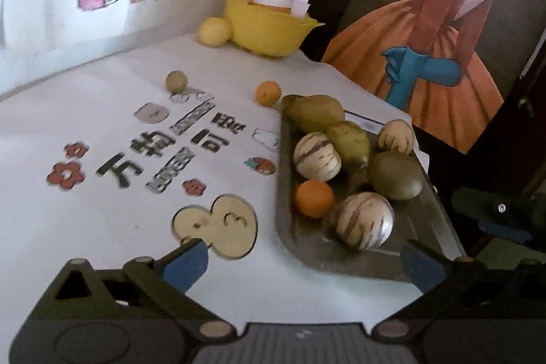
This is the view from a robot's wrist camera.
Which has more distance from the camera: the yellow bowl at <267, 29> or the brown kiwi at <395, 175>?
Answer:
yellow bowl
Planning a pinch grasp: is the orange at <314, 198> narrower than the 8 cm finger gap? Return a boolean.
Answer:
true
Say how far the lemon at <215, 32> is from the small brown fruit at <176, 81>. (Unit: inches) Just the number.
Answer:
8.6
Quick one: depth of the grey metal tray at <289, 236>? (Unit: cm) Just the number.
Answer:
22.0
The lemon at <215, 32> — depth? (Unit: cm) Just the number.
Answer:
49.0
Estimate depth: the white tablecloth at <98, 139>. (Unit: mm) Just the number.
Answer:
220
